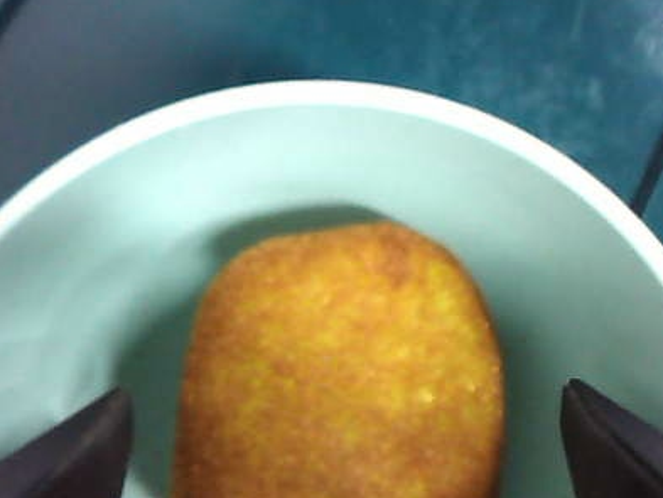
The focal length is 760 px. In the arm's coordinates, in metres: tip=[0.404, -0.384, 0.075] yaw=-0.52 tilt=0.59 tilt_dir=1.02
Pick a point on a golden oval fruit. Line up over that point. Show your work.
Golden oval fruit: pixel (338, 422)
Where the gripper would land: (356, 406)
Error right in the picture ≈ -0.003 m
Error up in the picture ≈ -0.002 m
Picture right, in the arm's axes = (cos(yaw), sin(yaw)) = (cos(-0.52), sin(-0.52)) = (0.868, -0.497)
Picture up, in the arm's axes = (-sin(yaw), cos(yaw)) = (0.497, 0.868)
Move = error right · picture right + error up · picture up = -0.003 · (0.868, -0.497) + (-0.002) · (0.497, 0.868) = (-0.004, 0.000) m
Goal = tip + move = (0.404, -0.384) + (-0.004, 0.000) = (0.400, -0.384) m
Length of the move = √((-0.004)² + 0.000²) = 0.004 m
Already lined up (within 0.02 m)? 0.004 < 0.02, so yes
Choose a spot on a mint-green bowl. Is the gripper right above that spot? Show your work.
Mint-green bowl: pixel (49, 308)
Where the gripper would land: (356, 406)
Error right in the picture ≈ -0.049 m
Error up in the picture ≈ 0.016 m
Picture right, in the arm's axes = (cos(yaw), sin(yaw)) = (cos(-0.52), sin(-0.52)) = (0.868, -0.497)
Picture up, in the arm's axes = (-sin(yaw), cos(yaw)) = (0.497, 0.868)
Move = error right · picture right + error up · picture up = -0.049 · (0.868, -0.497) + 0.016 · (0.497, 0.868) = (-0.035, 0.038) m
Goal = tip + move = (0.404, -0.384) + (-0.035, 0.038) = (0.369, -0.346) m
Length of the move = √((-0.035)² + 0.038²) = 0.052 m
Lined up (within 0.02 m)? 0.052 ≥ 0.02, so no
